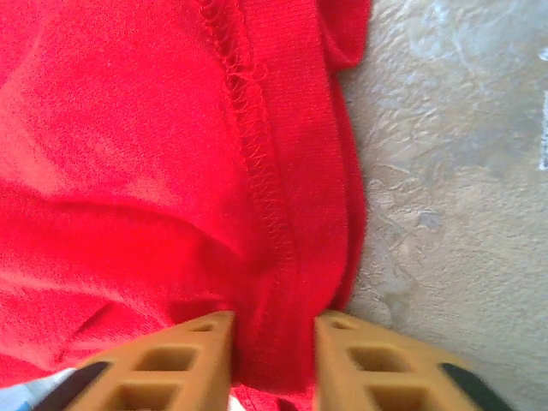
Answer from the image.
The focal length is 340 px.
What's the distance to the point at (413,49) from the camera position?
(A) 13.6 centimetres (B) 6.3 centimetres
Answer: (B)
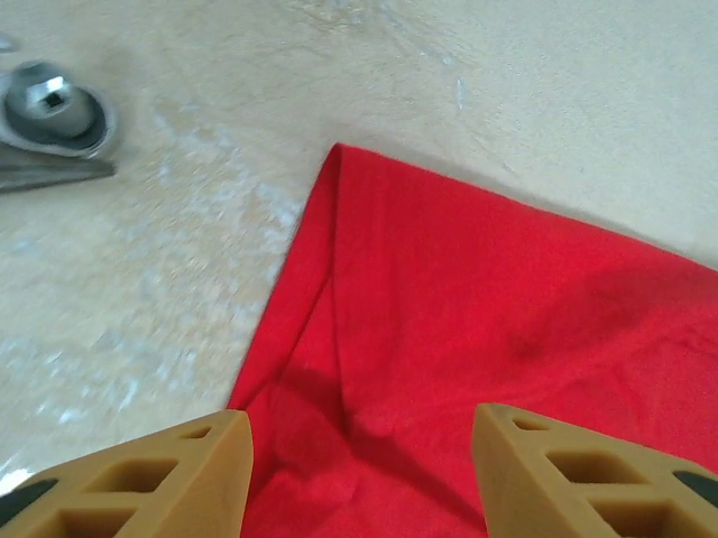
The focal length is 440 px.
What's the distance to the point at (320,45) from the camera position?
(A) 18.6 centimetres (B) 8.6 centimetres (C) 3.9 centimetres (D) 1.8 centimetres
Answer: (A)
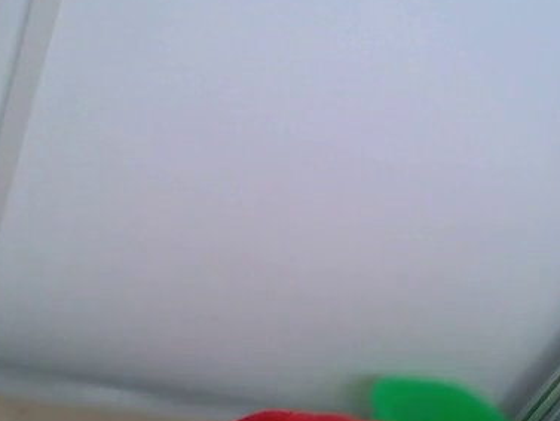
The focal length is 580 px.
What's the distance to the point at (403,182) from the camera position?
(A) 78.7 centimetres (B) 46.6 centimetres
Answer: (A)
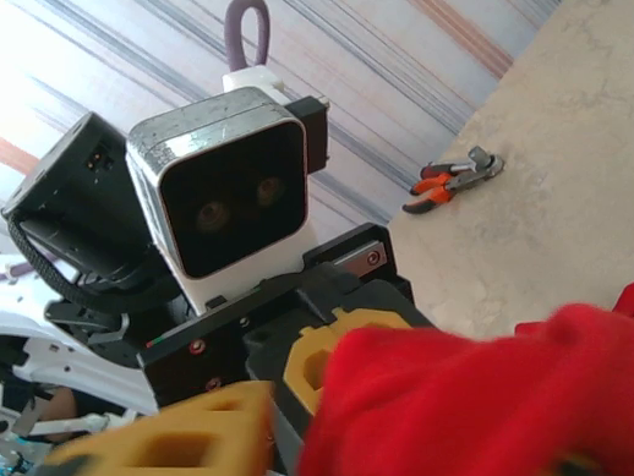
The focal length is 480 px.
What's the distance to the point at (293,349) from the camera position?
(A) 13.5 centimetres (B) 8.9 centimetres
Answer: (A)
